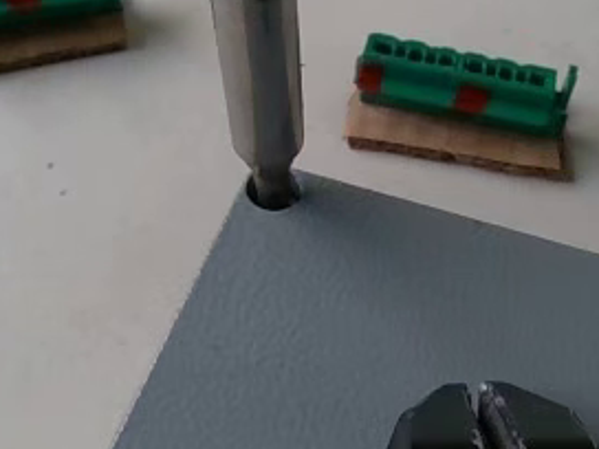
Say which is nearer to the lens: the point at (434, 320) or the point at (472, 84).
the point at (434, 320)
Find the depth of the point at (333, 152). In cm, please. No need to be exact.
20 cm
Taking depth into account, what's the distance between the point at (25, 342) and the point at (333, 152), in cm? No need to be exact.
8 cm
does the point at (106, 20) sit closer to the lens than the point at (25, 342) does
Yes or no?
no
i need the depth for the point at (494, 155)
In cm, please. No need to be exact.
20 cm
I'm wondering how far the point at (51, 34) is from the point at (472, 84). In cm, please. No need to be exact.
10 cm
